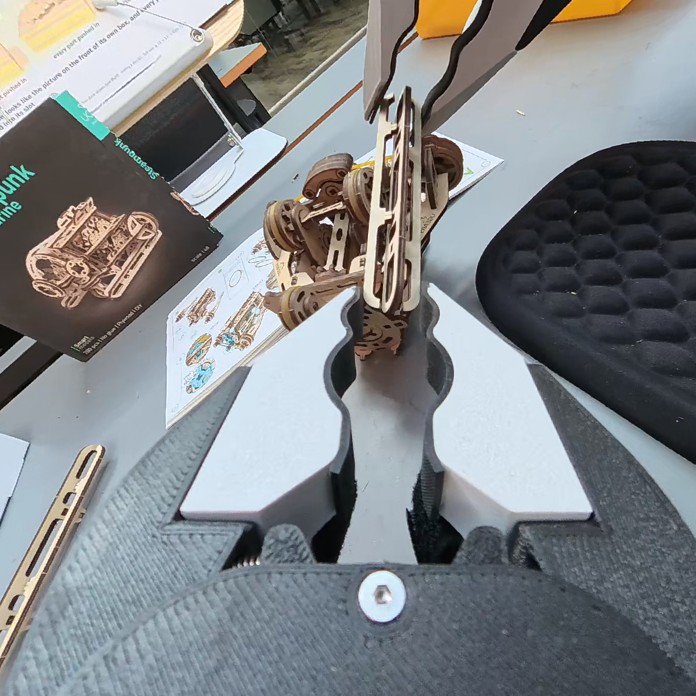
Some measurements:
what depth is the black printed kit box at <64, 231> at

37.6 cm

what depth is the white illustrated instruction booklet at <211, 337> at

32.9 cm

what depth is the black honeycomb-padded cushion at <685, 311> at

12.5 cm

what depth is the loose slotted wooden strip at <34, 564> at

27.7 cm

what depth is the spot at <60, 0> at

38.3 cm

what depth is the spot at <317, 238> at

20.7 cm

Of the spot at <290, 475> and the spot at <112, 8>, which lies nearer to the camera?

the spot at <290, 475>

What is the distance between the camera and the spot at <156, 321>?

41.5 cm

